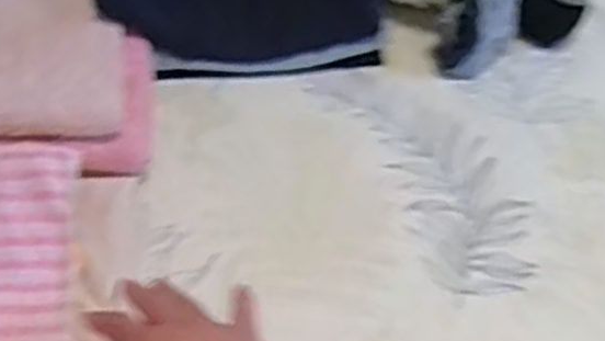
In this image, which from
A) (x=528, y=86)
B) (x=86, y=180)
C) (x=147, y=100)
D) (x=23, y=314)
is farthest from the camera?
(x=528, y=86)

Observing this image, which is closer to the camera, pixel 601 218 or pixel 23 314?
pixel 23 314

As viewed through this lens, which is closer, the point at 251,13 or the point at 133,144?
the point at 133,144

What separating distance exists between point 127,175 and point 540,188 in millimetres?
328

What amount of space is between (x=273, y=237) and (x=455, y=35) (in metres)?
0.250

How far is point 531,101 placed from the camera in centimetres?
78.7

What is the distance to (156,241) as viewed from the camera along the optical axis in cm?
66.9

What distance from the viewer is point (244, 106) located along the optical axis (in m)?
0.765

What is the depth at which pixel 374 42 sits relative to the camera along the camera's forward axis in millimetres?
809

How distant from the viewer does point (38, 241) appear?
1.856 ft

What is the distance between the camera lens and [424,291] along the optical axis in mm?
655

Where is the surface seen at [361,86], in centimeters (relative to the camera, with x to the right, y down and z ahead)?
(5.0, -7.5, 78.3)

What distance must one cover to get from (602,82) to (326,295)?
0.336 meters

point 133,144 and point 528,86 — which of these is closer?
point 133,144

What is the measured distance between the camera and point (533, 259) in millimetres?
683

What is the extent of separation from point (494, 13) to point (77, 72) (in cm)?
36.4

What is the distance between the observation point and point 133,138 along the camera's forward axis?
69.2 centimetres

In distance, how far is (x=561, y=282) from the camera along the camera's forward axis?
26.45 inches

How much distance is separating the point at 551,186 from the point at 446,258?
11.5 centimetres

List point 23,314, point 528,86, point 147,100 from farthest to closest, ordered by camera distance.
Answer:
point 528,86 > point 147,100 > point 23,314

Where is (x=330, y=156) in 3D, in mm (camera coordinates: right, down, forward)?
(22, -12, 735)

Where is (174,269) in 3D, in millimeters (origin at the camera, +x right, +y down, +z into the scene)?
(-96, 74, 652)

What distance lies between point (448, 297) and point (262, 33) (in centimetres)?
29.7
